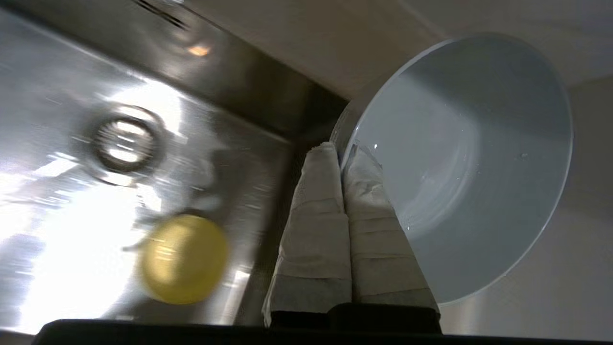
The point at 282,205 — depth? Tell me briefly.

Roughly 526 millimetres.

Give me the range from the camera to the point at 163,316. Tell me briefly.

The camera is 450 millimetres from the point at 163,316.

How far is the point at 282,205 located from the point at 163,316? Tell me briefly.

I get 243 millimetres.

